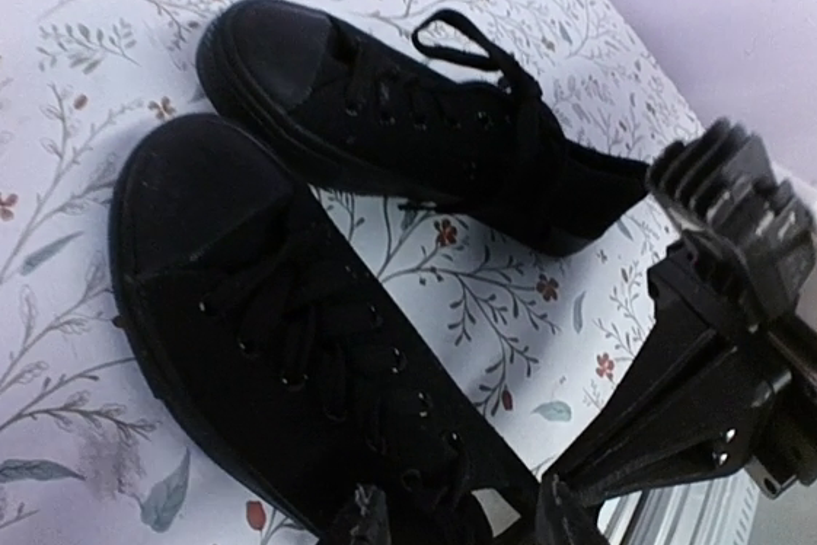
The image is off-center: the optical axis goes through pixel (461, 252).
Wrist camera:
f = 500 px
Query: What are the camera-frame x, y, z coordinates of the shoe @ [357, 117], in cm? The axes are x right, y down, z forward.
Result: (-4.3, -5.6, 19.8)
